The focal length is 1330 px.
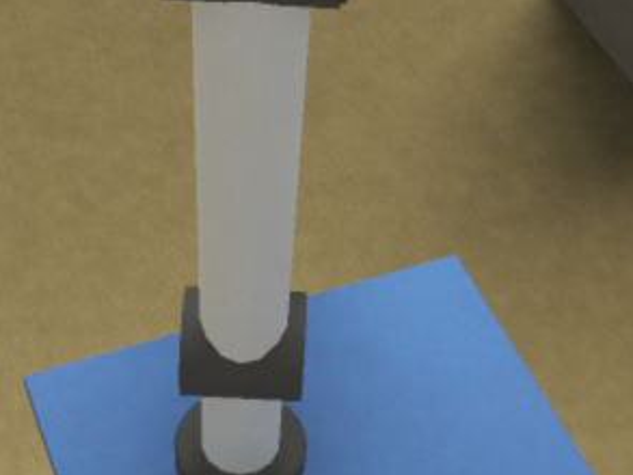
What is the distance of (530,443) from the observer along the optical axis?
141.3cm

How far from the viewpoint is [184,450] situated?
1.34m

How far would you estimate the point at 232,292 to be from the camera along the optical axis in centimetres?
109.2

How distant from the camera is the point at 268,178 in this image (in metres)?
0.97

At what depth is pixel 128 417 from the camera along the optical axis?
1.40 metres

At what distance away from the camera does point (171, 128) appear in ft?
9.65

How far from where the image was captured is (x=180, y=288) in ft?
8.65

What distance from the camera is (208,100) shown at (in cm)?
91.7

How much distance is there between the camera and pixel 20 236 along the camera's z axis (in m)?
2.70

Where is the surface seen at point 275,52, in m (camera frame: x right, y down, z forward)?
(-0.027, -0.120, 0.866)
